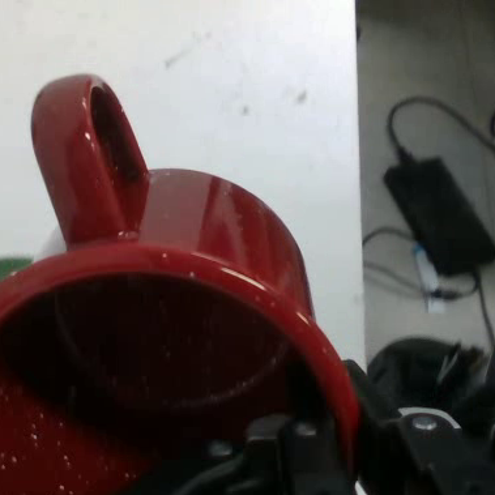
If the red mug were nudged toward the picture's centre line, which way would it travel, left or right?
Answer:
Right.
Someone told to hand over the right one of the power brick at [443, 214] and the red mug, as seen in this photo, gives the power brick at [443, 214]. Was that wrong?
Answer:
No.
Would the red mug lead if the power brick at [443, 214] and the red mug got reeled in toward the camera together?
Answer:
Yes.
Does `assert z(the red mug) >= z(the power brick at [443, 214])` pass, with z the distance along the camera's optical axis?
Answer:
No.
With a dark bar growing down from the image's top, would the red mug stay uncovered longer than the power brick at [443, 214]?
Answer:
Yes.
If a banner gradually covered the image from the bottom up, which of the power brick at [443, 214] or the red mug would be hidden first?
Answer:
The red mug.
